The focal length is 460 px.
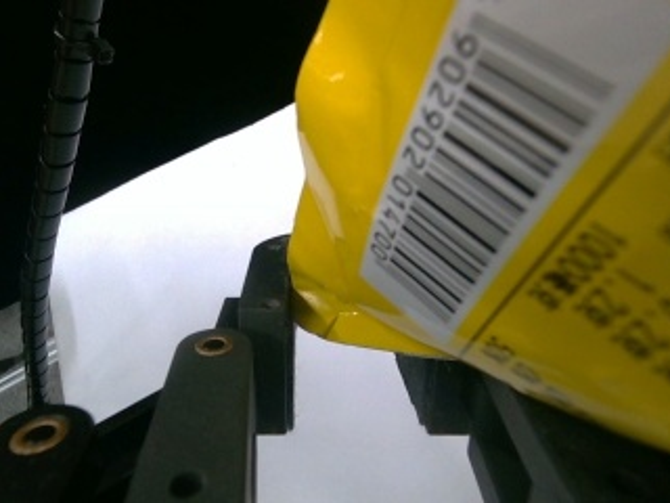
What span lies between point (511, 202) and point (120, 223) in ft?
1.248

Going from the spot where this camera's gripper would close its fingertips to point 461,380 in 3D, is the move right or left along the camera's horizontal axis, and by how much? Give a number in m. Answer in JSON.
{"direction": "right", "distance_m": 0.021}

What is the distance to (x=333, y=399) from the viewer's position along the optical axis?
0.232 m

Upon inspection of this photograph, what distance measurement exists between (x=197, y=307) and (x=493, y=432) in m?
0.244

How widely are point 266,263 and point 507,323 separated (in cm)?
5.7

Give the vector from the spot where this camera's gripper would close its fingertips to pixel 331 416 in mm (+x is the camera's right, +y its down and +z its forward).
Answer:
(-4, 75, 113)

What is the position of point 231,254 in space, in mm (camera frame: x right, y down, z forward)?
(-74, 2, 319)

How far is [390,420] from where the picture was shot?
0.219m

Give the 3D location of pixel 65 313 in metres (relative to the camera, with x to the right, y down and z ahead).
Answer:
(-0.191, 0.044, 0.311)

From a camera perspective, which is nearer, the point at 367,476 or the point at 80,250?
the point at 367,476

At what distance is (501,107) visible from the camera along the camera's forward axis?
0.047 metres

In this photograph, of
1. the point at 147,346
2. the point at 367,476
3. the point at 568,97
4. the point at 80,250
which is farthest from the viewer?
the point at 80,250

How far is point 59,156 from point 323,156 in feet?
0.310

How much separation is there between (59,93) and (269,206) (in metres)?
0.236

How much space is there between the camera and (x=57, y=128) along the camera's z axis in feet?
0.387

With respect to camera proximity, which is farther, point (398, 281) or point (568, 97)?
point (398, 281)

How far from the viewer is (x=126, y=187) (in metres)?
0.409

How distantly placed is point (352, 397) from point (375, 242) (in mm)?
181

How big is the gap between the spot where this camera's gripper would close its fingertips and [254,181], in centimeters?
27.7

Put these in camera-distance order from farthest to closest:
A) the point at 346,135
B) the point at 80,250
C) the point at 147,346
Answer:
the point at 80,250
the point at 147,346
the point at 346,135

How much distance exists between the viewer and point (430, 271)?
6.1 cm

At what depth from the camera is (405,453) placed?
0.680 feet

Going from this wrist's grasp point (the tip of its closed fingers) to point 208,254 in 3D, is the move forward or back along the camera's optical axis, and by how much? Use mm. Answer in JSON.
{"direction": "forward", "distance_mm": 211}

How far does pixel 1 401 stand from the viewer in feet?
3.547

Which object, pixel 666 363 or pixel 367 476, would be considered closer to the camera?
pixel 666 363

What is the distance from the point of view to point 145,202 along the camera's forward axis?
1.267ft

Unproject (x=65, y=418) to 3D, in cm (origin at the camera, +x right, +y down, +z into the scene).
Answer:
(-3.7, 2.3, 5.9)
